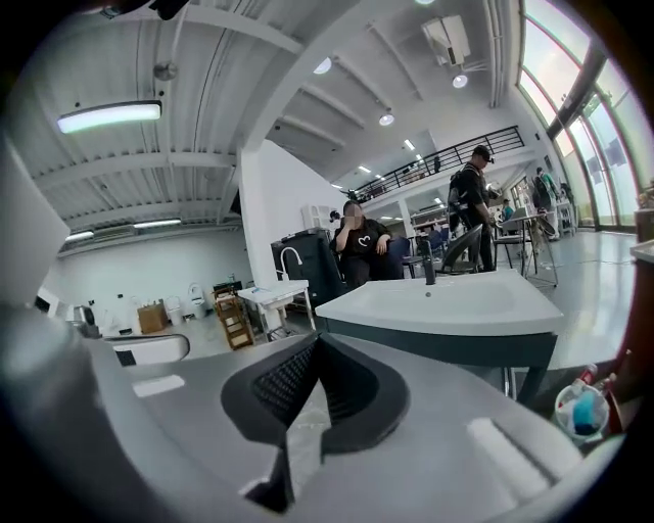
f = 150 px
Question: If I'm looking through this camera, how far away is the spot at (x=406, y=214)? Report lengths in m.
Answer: around 5.32 meters

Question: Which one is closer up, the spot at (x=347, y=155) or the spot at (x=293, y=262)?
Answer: the spot at (x=293, y=262)

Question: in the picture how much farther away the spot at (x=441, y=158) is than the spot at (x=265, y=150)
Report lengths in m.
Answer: around 1.39 meters

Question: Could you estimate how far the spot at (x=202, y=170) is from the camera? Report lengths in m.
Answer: around 2.12 meters

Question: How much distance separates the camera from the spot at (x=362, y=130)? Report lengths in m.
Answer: around 5.55 meters

